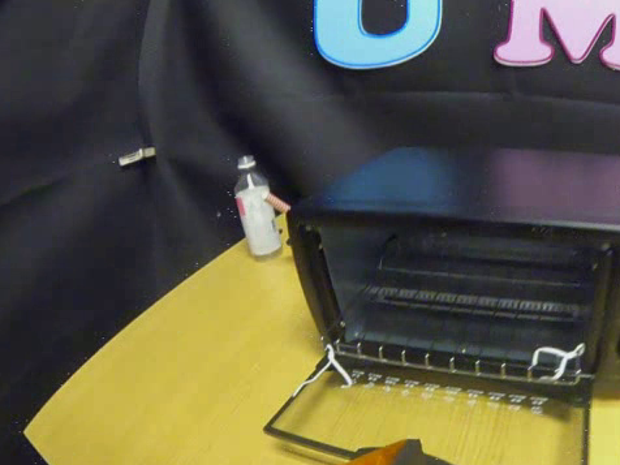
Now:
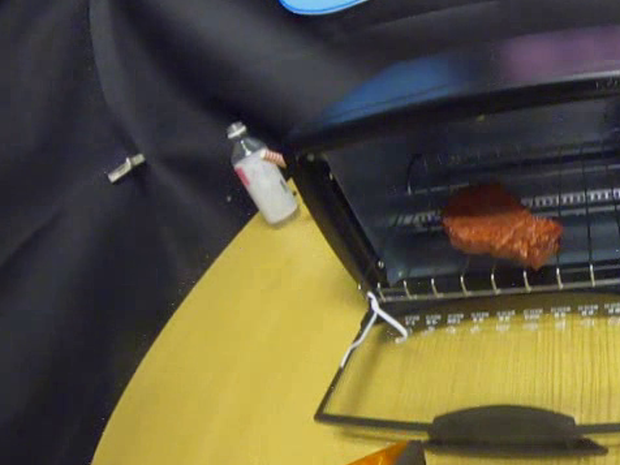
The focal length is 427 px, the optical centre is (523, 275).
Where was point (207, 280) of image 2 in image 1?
[184, 289]
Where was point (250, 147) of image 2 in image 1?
[254, 182]
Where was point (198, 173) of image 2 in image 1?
[199, 184]
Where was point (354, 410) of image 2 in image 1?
[297, 431]
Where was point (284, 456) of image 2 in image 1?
[227, 456]
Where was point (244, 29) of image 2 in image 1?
[278, 59]
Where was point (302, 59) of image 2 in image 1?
[322, 105]
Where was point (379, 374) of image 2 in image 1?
[321, 409]
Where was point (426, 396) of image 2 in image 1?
[356, 434]
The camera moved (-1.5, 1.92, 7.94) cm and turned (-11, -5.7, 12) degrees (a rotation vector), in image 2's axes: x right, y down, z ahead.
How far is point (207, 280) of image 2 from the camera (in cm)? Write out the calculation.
In image 1: (184, 289)
Lens distortion: too large to triangulate
Depth ≈ 52.2 cm
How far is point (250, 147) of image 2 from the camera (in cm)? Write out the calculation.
In image 1: (254, 182)
Lens distortion: too large to triangulate
Depth ≈ 49.4 cm
